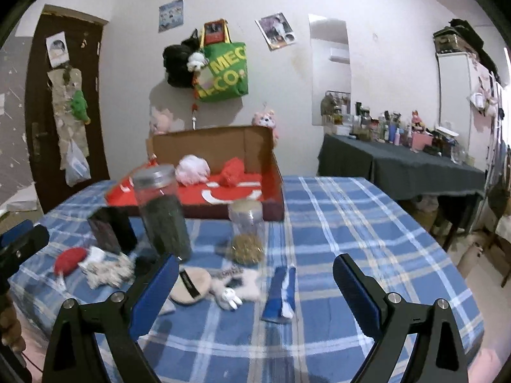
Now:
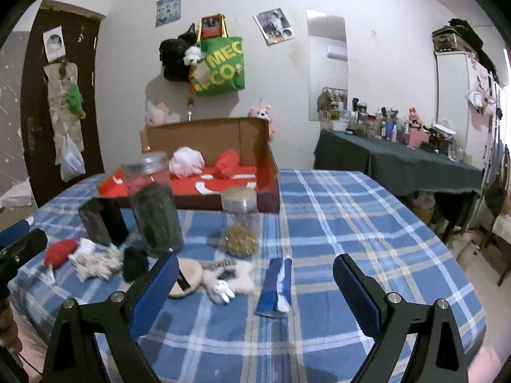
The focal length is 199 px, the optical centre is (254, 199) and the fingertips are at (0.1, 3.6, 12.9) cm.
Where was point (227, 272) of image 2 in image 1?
[234, 280]
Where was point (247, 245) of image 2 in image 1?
[253, 254]
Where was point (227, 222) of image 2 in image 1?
[233, 231]
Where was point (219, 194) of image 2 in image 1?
[226, 204]
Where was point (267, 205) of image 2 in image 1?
[272, 215]
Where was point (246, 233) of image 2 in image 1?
[252, 243]
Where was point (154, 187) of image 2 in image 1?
[164, 200]
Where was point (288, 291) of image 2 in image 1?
[292, 298]
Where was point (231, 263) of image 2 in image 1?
[238, 272]
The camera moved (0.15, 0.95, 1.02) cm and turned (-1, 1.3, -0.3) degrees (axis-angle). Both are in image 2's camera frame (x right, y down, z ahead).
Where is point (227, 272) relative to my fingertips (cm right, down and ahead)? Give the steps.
In image 1: (234, 280)
Lens distortion: small
Corrected for the turn = (234, 280) rotated by (1, -1.3, 0.3) degrees = (229, 276)
Disparity in y = 276 - 272 = 4 px, too small to triangulate
Estimated depth: about 20.1 cm
Right of the camera: about -2.9 cm
Down from the camera: about 7.7 cm
From the fingertips = (right, down, depth) - fingertips = (-2.9, 7.7, 20.1) - (0.1, 3.6, 12.9) = (-3.0, 4.1, 7.2) cm
Between the fingers? no
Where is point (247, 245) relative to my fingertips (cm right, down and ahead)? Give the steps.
In image 1: (253, 254)
Lens distortion: small
Corrected for the turn = (253, 254) rotated by (1, -1.3, 0.3) degrees = (248, 250)
Disparity in y = 250 - 245 = 5 px, too small to triangulate
Estimated depth: about 23.4 cm
Right of the camera = (x - centre x) * depth / focal length = (247 - 254) * 23.4 / 199 = -0.8 cm
Down from the camera = (y - centre y) * depth / focal length = (245 - 199) * 23.4 / 199 = 5.4 cm
From the fingertips = (right, down, depth) - fingertips = (-0.8, 5.4, 23.4) - (0.1, 3.6, 12.9) = (-0.9, 1.8, 10.5) cm
Between the fingers? no
